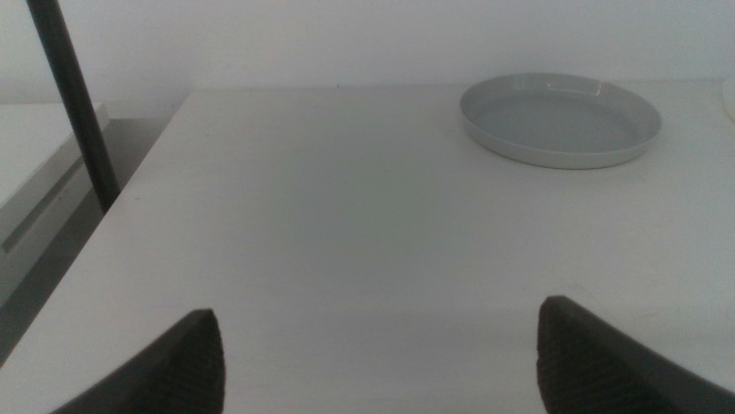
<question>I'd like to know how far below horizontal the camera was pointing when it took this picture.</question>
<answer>34°</answer>
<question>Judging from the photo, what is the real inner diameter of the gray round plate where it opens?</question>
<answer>182 mm</answer>
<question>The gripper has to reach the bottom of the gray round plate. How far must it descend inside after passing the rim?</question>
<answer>18 mm</answer>
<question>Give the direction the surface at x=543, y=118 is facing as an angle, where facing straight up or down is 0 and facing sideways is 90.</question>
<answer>1°</answer>
